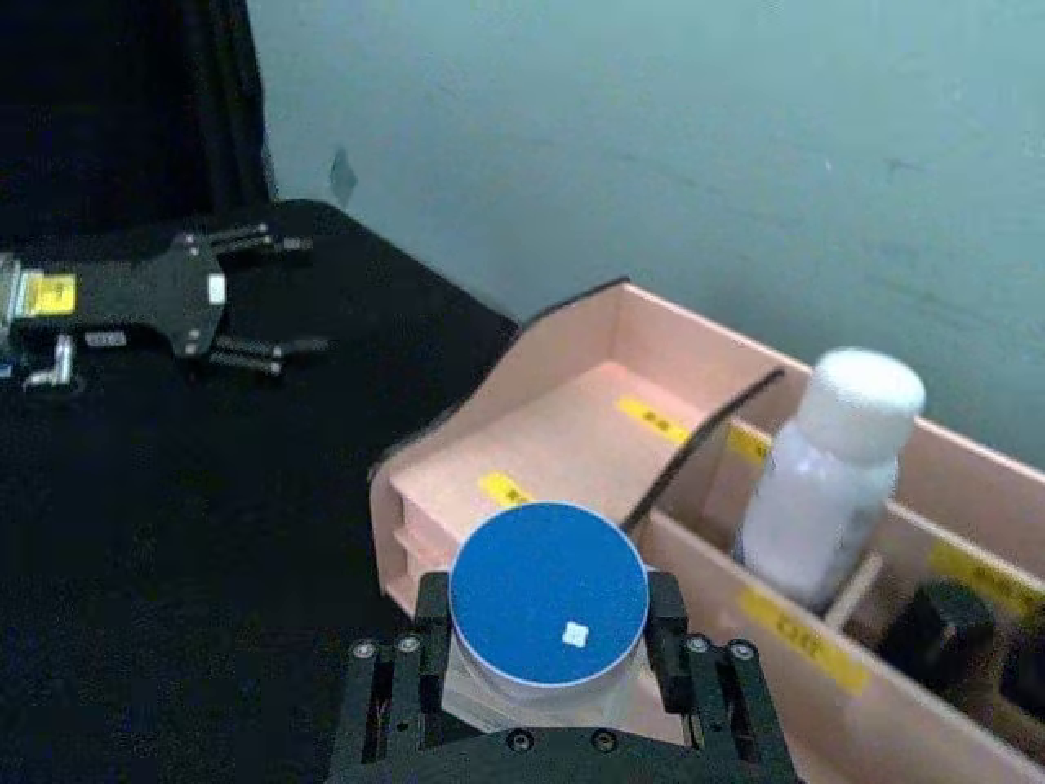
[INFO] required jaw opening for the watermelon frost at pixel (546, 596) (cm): 4.5
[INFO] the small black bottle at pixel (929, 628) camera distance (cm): 22.7
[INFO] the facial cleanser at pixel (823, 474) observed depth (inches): 8.8
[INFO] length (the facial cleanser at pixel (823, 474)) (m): 0.099
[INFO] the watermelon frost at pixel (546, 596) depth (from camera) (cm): 14.8
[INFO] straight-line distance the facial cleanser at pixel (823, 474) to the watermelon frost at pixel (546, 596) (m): 0.127
